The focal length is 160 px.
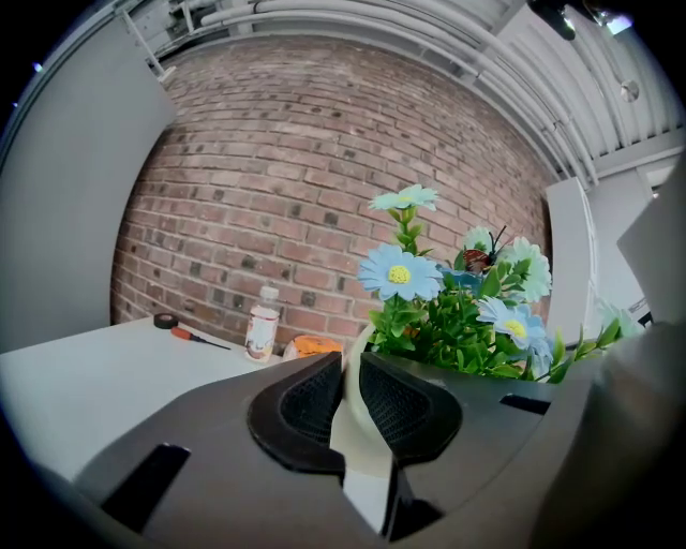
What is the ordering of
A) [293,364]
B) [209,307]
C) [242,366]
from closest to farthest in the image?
[293,364] → [242,366] → [209,307]

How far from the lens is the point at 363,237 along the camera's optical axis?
1.501ft

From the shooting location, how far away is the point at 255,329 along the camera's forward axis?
0.315 m

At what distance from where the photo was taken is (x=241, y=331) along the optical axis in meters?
0.401

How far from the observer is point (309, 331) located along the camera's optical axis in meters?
0.432

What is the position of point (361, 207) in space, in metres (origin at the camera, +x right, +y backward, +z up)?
(0.045, -0.455, 0.197)

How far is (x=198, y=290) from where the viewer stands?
0.381 metres

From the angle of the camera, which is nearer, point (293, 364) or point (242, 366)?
point (293, 364)

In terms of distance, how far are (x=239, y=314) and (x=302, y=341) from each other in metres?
0.205

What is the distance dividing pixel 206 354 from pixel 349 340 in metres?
0.369

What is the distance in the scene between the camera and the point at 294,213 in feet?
1.400

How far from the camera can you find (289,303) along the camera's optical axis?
425mm

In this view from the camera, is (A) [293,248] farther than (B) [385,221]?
No

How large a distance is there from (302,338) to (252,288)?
19.4cm

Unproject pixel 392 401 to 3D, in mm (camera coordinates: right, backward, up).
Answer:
(22, -65, -62)

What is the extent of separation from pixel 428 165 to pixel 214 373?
2.801ft

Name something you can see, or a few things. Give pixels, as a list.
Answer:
- pot [360, 461]

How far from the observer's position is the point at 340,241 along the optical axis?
0.446 m
